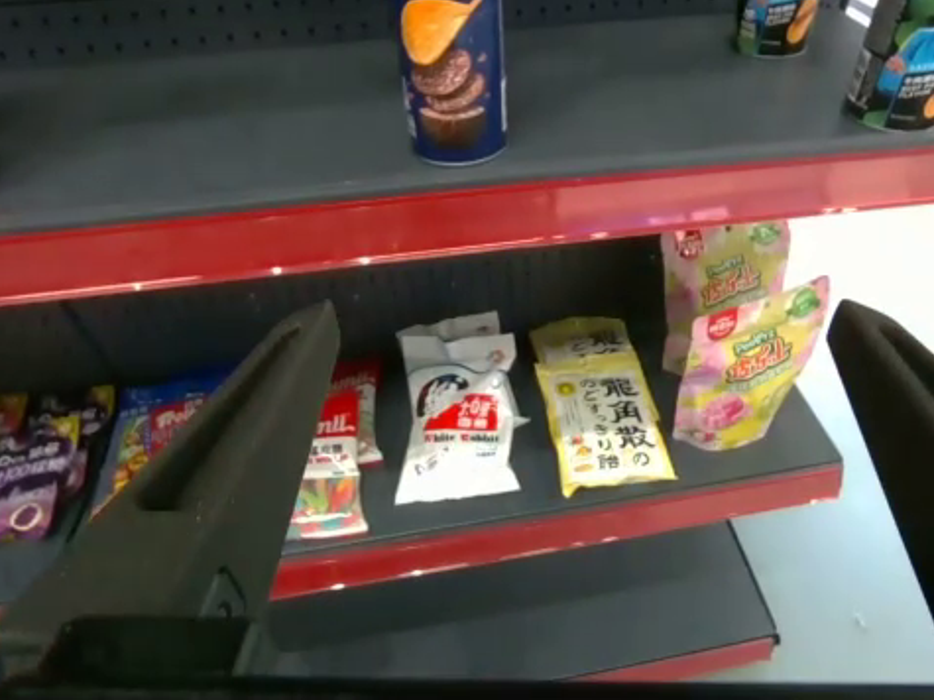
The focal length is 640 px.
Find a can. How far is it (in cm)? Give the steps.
Pixel: (451, 20)
Edges: (401, 80), (503, 76)
Size in pixels = √((503 − 401)² + (80 − 76)²) = 102 px
True size ≈ 6.2 cm
Distance from the camera = focal length × true size ÷ size in pixels = 640 × 6.2 ÷ 102 = 38.9 cm
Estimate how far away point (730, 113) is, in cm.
47.0
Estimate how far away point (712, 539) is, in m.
1.132
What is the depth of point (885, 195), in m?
0.447
